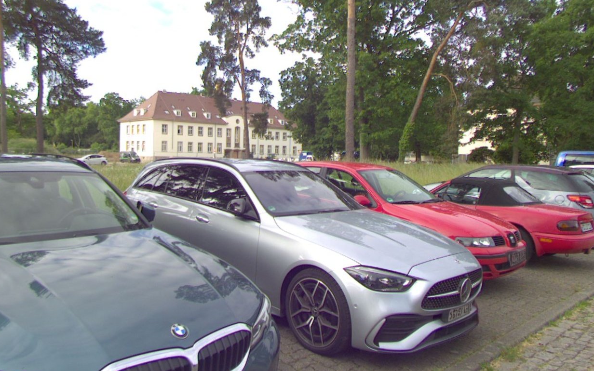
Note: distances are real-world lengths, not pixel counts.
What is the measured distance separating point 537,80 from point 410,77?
55.9ft

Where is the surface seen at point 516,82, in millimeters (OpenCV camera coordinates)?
(24564, -11308, 56591)

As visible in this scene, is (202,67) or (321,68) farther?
(321,68)

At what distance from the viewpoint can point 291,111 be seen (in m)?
73.5

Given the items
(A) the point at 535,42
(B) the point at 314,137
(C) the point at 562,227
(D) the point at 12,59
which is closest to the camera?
(C) the point at 562,227

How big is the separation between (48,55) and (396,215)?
141 ft

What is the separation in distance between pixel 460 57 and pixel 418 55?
294 inches

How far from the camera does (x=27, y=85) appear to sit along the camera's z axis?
38.8m

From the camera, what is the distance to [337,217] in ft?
14.6

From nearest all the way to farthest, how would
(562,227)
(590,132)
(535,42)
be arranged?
(562,227), (535,42), (590,132)

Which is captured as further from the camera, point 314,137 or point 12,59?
point 314,137

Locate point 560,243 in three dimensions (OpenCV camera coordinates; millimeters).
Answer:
(3674, 760, 7242)

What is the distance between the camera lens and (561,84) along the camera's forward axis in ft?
212

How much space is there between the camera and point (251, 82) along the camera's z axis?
6020 centimetres

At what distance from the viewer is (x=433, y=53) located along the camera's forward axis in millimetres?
47961

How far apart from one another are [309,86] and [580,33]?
35.9 meters

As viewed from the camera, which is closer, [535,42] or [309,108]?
[535,42]

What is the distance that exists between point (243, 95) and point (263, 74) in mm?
3686

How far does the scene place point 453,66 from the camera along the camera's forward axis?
48.0 metres

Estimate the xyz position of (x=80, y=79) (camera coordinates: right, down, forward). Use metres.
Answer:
(-21.22, -10.00, 44.52)

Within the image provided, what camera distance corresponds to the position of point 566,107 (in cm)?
5502

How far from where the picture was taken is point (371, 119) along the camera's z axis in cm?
4914

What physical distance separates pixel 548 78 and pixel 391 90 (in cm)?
1982
